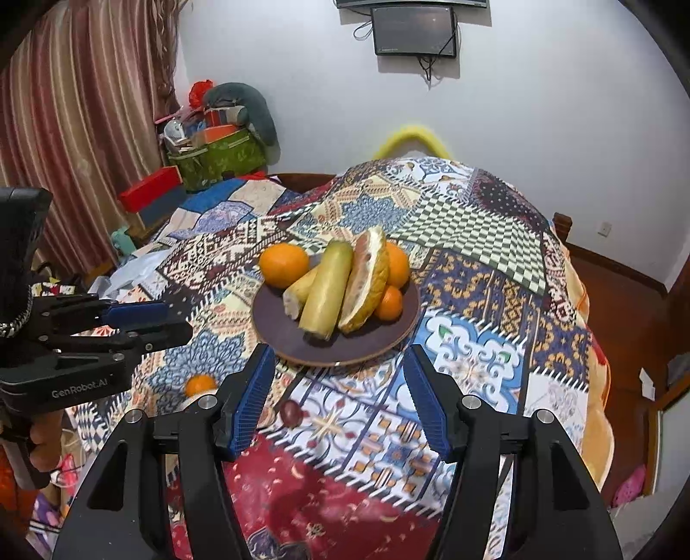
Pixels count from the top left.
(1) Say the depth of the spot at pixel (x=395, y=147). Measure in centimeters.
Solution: around 128.4 cm
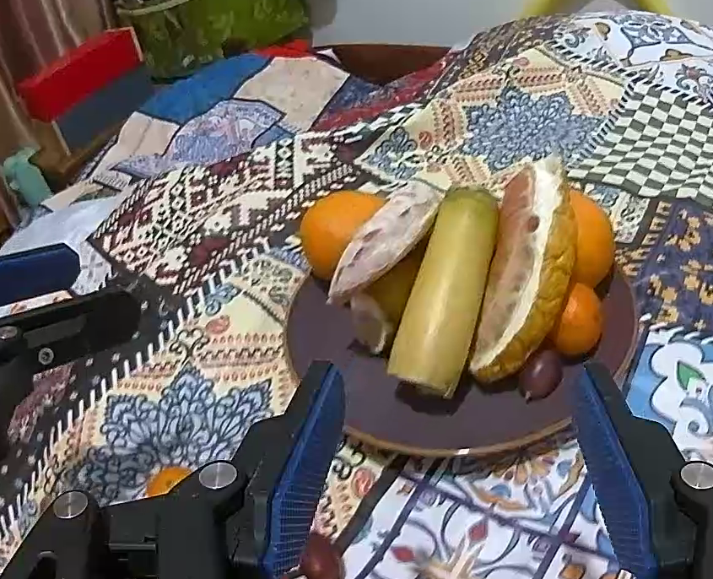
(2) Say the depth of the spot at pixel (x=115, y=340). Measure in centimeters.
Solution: around 15.5 cm
